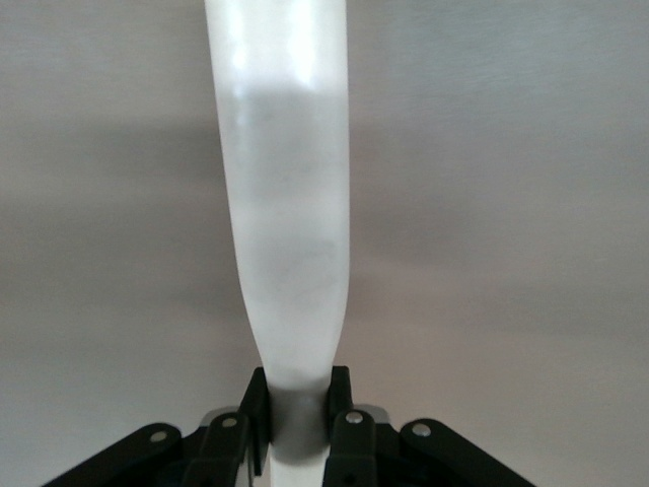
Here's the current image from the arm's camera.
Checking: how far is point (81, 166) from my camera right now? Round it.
8 inches
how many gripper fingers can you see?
two
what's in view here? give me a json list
["whitish translucent long object", "black gripper fingers", "greyish brushed surface"]
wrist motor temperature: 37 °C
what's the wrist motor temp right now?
37 °C
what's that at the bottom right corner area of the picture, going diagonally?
part of the black gripper
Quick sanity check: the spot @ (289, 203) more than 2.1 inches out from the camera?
Yes
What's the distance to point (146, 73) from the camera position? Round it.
7 inches
